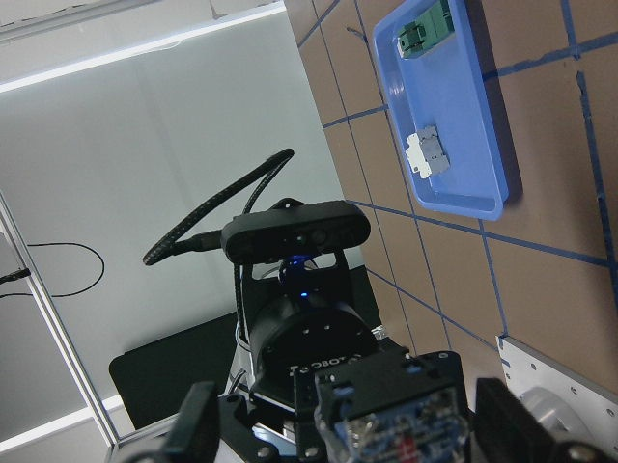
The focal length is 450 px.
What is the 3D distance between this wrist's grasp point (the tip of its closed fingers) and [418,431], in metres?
0.030

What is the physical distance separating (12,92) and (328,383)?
8.310ft

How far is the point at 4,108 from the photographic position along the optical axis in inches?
83.63

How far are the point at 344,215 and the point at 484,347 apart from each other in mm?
731

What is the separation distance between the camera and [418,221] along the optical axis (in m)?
0.946

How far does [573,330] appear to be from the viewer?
0.605 metres

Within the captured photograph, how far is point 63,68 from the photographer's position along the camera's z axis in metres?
2.152

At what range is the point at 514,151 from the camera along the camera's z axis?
58.7 cm

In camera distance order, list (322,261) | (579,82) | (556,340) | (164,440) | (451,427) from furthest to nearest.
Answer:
(556,340), (579,82), (322,261), (451,427), (164,440)

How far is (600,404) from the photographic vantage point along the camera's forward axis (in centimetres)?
58.9

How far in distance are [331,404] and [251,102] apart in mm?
2339

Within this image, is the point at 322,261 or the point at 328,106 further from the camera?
the point at 328,106

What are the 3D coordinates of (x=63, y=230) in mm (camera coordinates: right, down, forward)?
(-1237, -8, 2239)

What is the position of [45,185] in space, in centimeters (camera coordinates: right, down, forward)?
(-130.1, -22.6, 219.9)

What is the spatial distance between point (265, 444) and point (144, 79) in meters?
2.356

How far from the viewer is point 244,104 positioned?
7.683 feet

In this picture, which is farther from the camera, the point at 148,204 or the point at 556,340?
the point at 148,204

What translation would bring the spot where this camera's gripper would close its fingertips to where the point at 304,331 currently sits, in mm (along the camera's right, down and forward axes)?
(-15, -2, 89)

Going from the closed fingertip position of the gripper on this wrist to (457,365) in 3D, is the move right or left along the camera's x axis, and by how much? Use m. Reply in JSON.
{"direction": "right", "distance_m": 0.052}

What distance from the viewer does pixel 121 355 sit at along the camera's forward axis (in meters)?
2.338

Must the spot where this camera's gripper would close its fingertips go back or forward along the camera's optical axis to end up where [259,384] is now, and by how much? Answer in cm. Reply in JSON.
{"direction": "forward", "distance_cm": 7.2}

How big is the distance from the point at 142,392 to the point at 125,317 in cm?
39.6

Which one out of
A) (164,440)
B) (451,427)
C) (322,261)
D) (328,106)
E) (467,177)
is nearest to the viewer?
(164,440)

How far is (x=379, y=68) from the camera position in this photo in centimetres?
85.3

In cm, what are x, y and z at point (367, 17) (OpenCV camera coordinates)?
(10.5, -39.7, 83.3)

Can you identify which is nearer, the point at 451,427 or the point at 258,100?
the point at 451,427

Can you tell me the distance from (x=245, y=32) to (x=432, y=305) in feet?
6.031
